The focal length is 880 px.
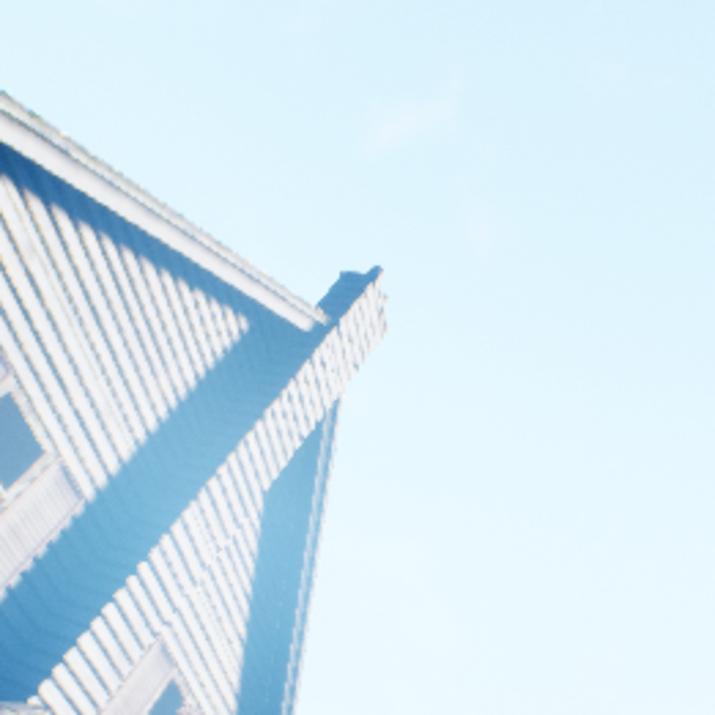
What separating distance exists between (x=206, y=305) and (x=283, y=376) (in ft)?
5.23

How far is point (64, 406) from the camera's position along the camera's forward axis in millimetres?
9410

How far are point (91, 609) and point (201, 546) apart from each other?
70.7 inches

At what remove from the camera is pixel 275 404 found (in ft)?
39.3

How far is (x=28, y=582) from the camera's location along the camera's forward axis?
912cm

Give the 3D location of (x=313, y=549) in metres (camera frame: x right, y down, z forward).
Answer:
(-0.73, 3.10, 13.76)

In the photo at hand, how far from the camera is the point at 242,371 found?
12.2m

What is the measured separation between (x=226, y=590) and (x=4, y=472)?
11.4 feet

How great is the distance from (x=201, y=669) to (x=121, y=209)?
6.56m

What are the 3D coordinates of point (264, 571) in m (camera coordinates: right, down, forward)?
(-1.49, 3.36, 13.35)

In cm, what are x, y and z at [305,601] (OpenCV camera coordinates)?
(-88, 397, 1376)

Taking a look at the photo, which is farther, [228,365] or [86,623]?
[228,365]

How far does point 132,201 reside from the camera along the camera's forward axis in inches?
374

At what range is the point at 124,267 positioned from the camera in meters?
10.1

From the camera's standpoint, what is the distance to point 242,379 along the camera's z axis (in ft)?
40.3

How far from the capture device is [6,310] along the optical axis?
8676 mm

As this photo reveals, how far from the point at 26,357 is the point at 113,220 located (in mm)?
1842

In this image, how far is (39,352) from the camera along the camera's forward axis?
907cm

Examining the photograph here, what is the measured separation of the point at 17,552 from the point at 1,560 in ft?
0.71

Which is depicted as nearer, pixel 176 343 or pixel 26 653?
pixel 26 653

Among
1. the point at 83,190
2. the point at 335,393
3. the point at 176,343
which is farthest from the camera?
the point at 335,393

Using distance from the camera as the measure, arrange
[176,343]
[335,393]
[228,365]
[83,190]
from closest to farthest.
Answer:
[83,190] < [176,343] < [228,365] < [335,393]
